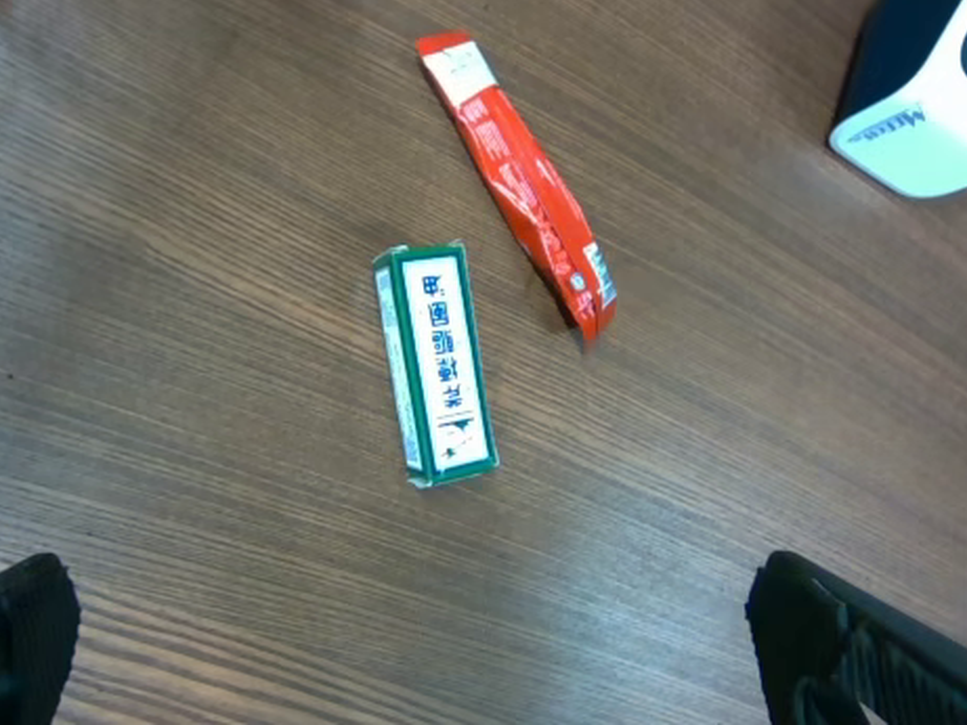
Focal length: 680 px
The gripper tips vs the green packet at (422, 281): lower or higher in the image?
lower
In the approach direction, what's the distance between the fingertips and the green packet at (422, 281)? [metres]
0.184
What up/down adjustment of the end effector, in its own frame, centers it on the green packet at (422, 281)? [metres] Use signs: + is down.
0.023
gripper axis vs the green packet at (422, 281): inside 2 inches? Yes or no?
yes
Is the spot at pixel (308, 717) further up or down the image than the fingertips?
down
